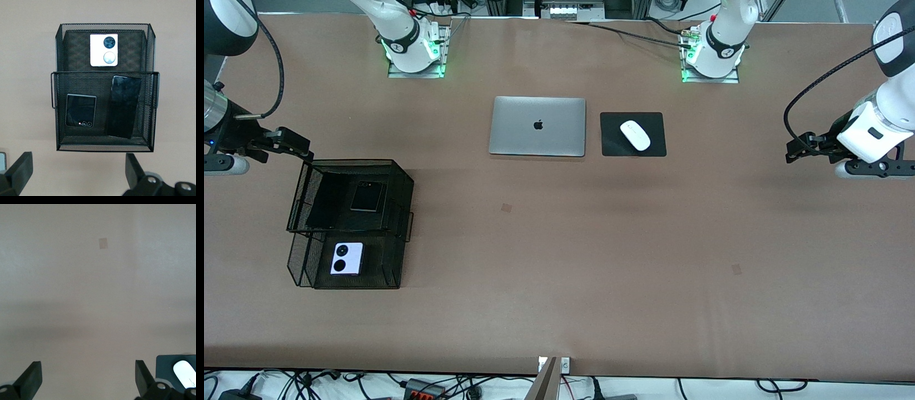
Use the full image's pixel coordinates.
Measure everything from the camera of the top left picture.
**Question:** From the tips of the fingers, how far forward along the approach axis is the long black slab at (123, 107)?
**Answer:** 24.3 cm.

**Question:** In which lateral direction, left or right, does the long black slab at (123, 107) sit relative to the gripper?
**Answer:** Right.

